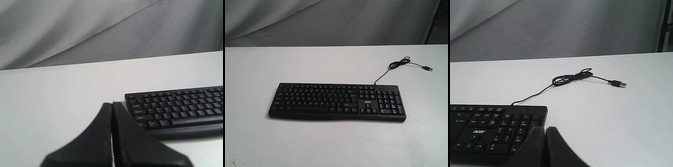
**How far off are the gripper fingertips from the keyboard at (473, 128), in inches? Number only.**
11.8

